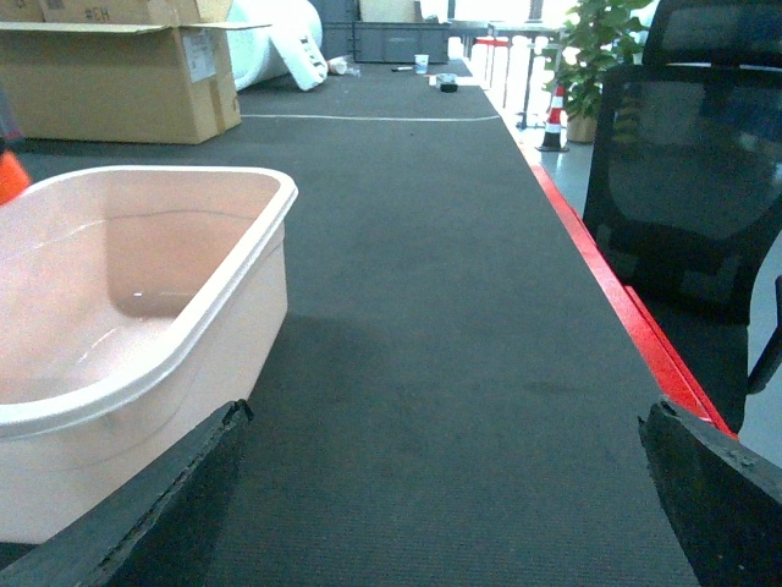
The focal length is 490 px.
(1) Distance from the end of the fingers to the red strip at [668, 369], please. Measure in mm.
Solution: 428 mm.
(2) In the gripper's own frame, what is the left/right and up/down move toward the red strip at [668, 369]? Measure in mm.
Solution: 238 mm to the right, 209 mm down.
